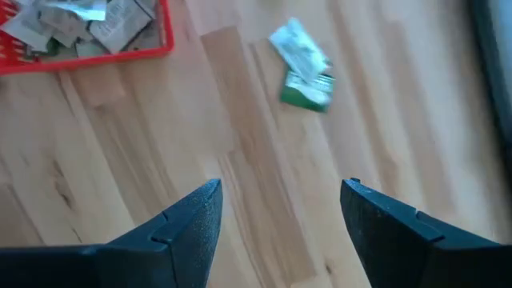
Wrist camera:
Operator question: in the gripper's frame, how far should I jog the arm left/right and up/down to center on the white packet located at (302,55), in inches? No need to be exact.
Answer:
Right 1 inch, up 2 inches
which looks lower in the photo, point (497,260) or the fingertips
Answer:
Point (497,260)
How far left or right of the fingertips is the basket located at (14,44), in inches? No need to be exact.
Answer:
Left 9 inches
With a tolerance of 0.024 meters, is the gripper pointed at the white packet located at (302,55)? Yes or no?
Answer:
No
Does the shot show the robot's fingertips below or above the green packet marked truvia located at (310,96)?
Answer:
Below
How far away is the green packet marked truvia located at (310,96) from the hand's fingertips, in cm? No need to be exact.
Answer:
~18 centimeters
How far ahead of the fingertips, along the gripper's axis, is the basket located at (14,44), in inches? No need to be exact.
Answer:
~6 inches
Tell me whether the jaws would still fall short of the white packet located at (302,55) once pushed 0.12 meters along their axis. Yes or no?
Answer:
Yes
